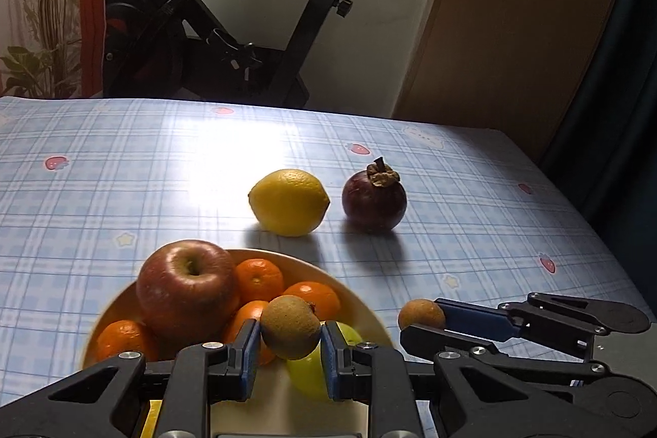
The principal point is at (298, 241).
Give three numbers, x, y, z, in cm: the position of the yellow lemon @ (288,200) relative to the camera, with axes x right, y down, z forward. -> [0.0, -3.0, 29.0]
where is the apple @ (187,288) relative to the camera? answer as x, y, z in cm, using x right, y down, z forward. -> [-5.4, 2.6, 19.8]
